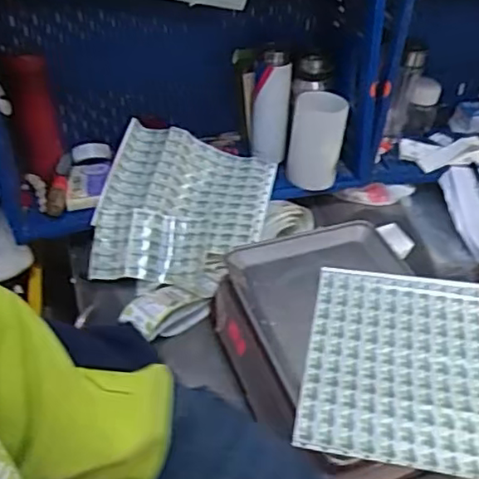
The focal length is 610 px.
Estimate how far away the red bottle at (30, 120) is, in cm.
97.4
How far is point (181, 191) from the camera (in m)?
0.95
